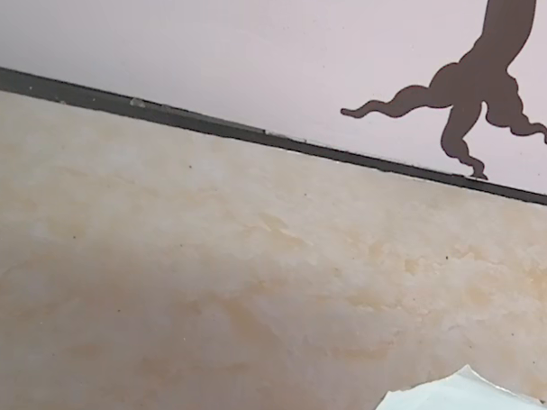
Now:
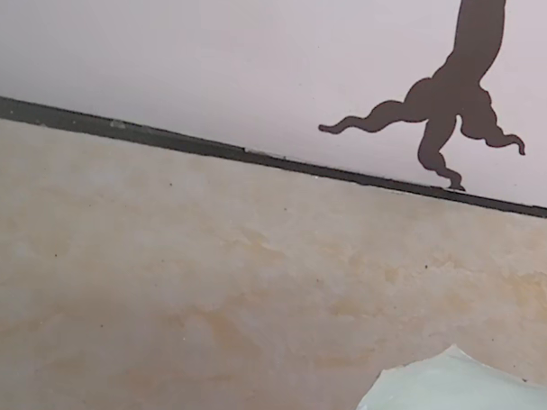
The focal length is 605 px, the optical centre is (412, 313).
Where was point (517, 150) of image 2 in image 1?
[542, 140]
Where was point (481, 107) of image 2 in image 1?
[508, 94]
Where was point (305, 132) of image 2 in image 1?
[327, 116]
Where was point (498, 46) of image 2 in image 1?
[528, 32]
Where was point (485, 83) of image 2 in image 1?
[512, 69]
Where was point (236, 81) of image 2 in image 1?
[258, 61]
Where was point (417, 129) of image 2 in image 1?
[441, 115]
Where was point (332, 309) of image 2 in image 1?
[351, 299]
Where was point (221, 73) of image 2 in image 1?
[243, 53]
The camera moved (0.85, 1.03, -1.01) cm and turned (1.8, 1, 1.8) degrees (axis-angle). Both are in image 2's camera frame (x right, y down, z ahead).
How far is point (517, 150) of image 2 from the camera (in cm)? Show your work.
In image 1: (542, 140)
Lens distortion: small, but non-square pixels can throw off triangulation
Depth by eye ≈ 73.3 cm
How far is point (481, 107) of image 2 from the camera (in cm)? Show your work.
In image 1: (508, 94)
Lens distortion: small, but non-square pixels can throw off triangulation
Depth by eye ≈ 67.9 cm
